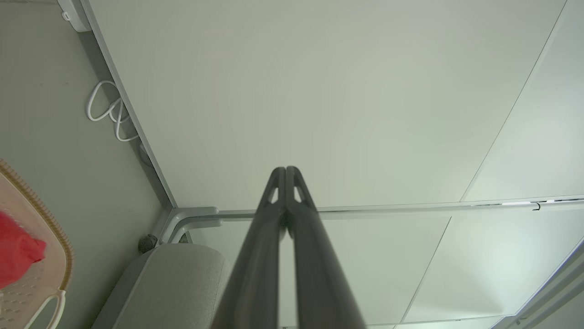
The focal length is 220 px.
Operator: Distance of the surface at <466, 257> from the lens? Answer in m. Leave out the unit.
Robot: 1.071
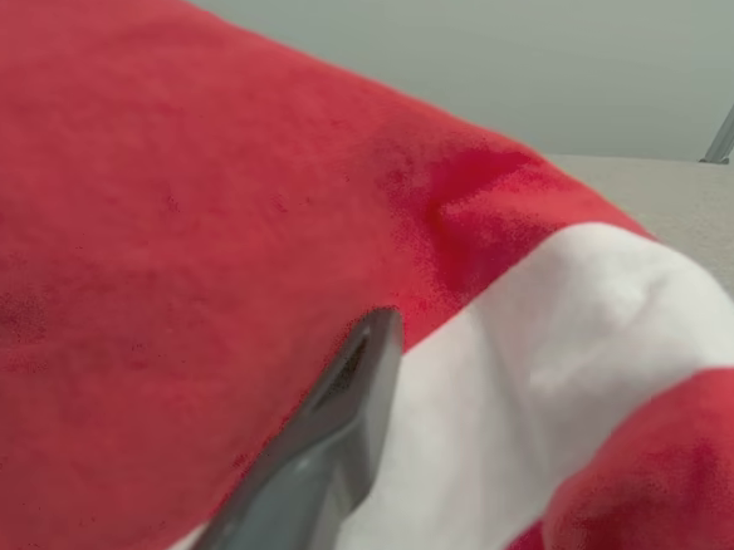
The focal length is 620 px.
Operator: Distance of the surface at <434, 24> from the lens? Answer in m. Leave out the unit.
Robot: 0.685
